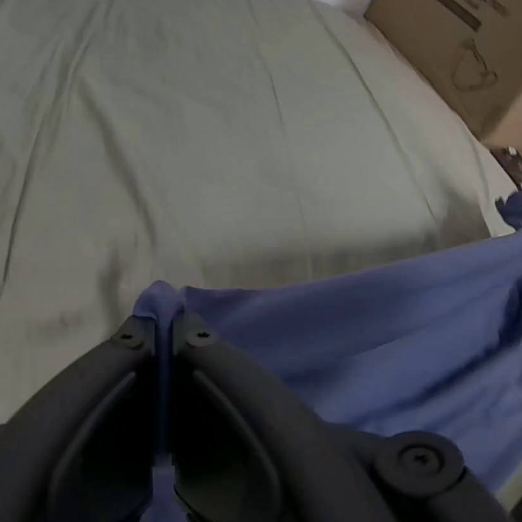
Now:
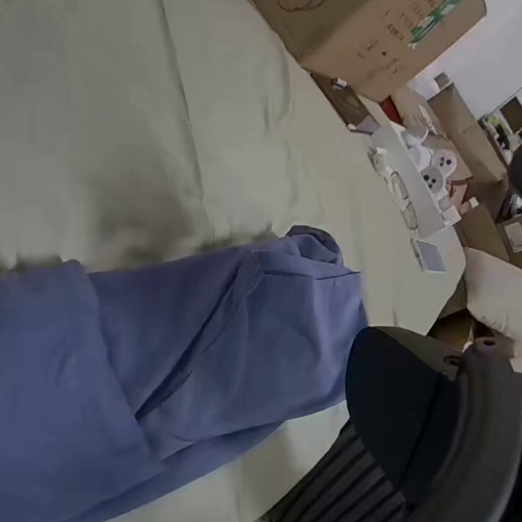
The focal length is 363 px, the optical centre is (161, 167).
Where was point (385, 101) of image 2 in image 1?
out of view
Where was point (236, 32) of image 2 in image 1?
[435, 126]
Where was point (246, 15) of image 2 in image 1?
[432, 102]
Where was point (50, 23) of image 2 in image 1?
[324, 157]
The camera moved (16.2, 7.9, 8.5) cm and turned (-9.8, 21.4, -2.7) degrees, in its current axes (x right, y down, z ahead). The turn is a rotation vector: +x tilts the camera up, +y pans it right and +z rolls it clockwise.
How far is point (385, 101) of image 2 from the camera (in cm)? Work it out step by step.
Match in image 1: out of view, so can't triangulate
Depth ≈ 106.3 cm
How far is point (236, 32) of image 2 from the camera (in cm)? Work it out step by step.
Match in image 1: (435, 126)
Lens distortion: too large to triangulate
Depth ≈ 64.7 cm
